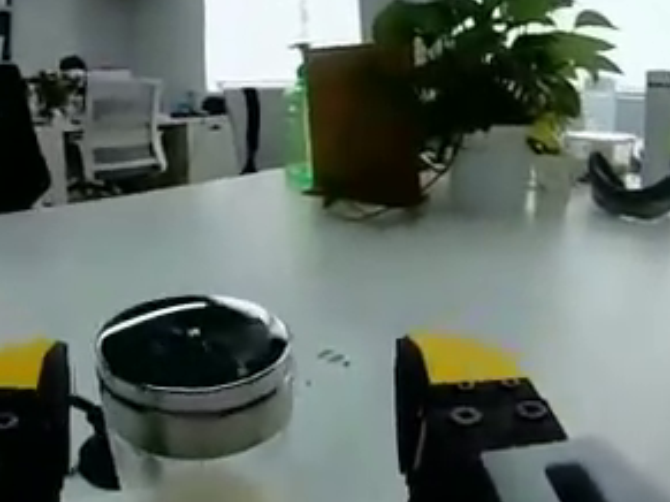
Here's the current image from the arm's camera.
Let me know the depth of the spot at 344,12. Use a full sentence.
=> The spot at 344,12 has a depth from the camera of 109.7in.
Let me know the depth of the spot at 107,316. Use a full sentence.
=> The spot at 107,316 has a depth from the camera of 15.1in.
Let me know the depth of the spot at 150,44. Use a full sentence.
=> The spot at 150,44 has a depth from the camera of 166.4in.
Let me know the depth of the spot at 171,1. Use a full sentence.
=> The spot at 171,1 has a depth from the camera of 152.9in.
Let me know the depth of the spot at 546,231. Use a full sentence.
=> The spot at 546,231 has a depth from the camera of 24.6in.
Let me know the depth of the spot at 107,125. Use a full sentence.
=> The spot at 107,125 has a depth from the camera of 93.1in.
